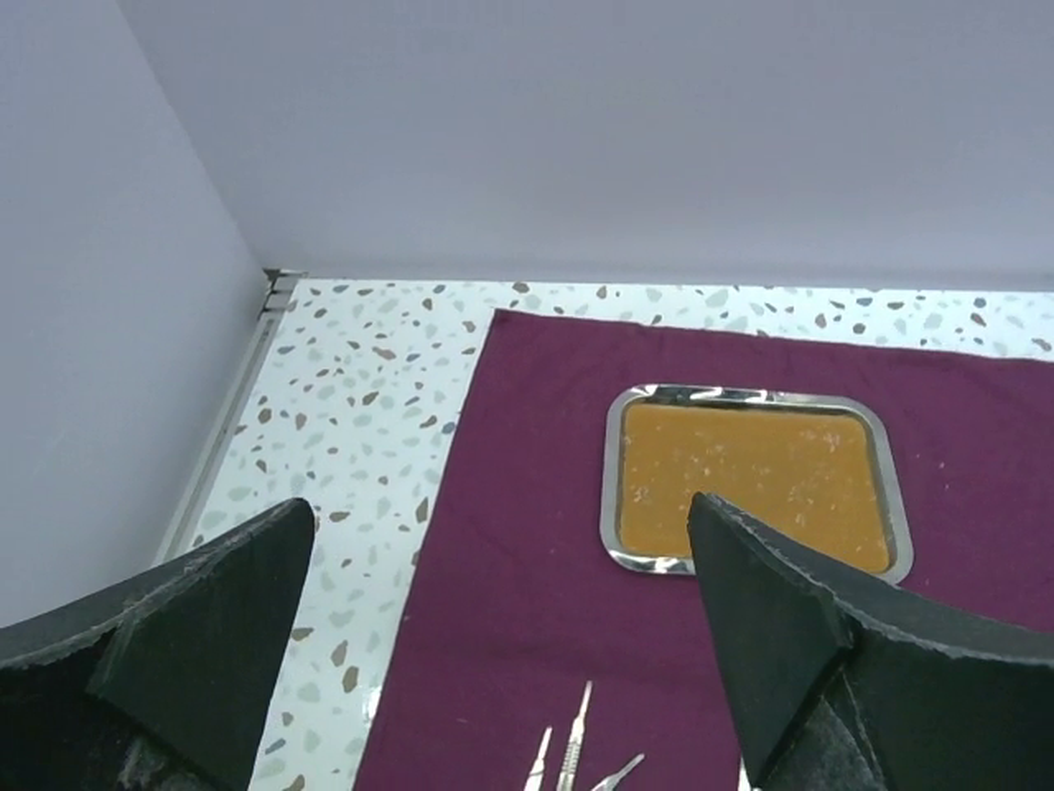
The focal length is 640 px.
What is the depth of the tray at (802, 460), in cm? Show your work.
Actual span ≈ 26.2 cm
Opposite edges: (604, 477), (898, 487)
Span in the image = √((898 - 604)² + (487 - 477)²) = 294 px
Distance from the camera = focal length × actual span / span in the image = 640 × 26.2 / 294 = 57.0 cm
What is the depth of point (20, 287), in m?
0.48
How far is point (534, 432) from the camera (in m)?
0.63
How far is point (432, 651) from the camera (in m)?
0.52
